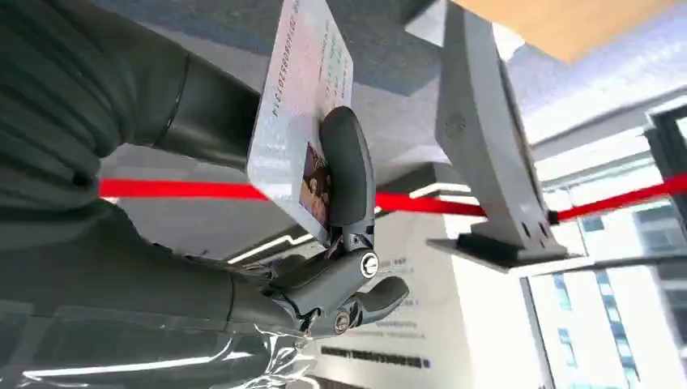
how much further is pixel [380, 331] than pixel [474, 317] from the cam approximately 2.3ft
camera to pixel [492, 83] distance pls approximately 4.4ft
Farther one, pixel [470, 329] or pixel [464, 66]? pixel [470, 329]
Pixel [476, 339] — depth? approximately 9.9ft
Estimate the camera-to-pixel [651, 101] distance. approximately 8.4ft
